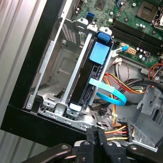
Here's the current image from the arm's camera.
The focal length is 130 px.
In this image, the depth of the spot at pixel (33, 84) is roughly 17 cm.
The real-world distance between the disk at (85, 79) and the spot at pixel (19, 57) is approximately 23 cm.
The disk at (85, 79) lies at roughly 19 cm from the camera.
Between the spot at pixel (144, 99) and the spot at pixel (13, 23), the nearer to the camera turns out to be the spot at pixel (144, 99).
The range from the camera to the spot at pixel (51, 76) is 34 cm.
The spot at pixel (94, 6) lies at roughly 31 cm from the camera.
From the viewpoint of this photo, the spot at pixel (160, 135) is 24 cm away.
Straight-line distance, the spot at pixel (33, 84) to the spot at pixel (144, 99): 23 cm.
